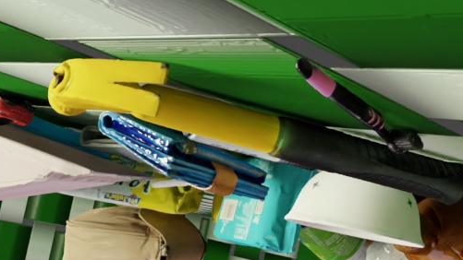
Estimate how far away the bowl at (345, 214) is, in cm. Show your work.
Edge pixels: (287, 214), (424, 244)
True size across the line of sight ≈ 11.8 cm
Size in pixels = √((424 - 287)² + (244 - 214)²) = 140 px
Focal length ≈ 850 px
Depth = focal length × true size / size in pixels = 850 × 11.8 / 140 = 71.6 cm
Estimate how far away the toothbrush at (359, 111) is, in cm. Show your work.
Edge pixels: (295, 66), (421, 149)
True size across the line of sight ≈ 8.4 cm
Size in pixels = √((421 - 295)² + (149 - 66)²) = 151 px
Depth = focal length × true size / size in pixels = 850 × 8.4 / 151 = 47.3 cm
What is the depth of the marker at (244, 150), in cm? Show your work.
Edge pixels: (187, 135), (291, 163)
True size across the line of sight ≈ 9.0 cm
Size in pixels = √((291 - 187)² + (163 - 135)²) = 108 px
Depth = focal length × true size / size in pixels = 850 × 9.0 / 108 = 70.8 cm
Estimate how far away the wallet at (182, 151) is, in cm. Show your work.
Edge pixels: (97, 122), (267, 194)
True size across the line of sight ≈ 16.2 cm
Size in pixels = √((267 - 97)² + (194 - 122)²) = 185 px
Depth = focal length × true size / size in pixels = 850 × 16.2 / 185 = 74.4 cm
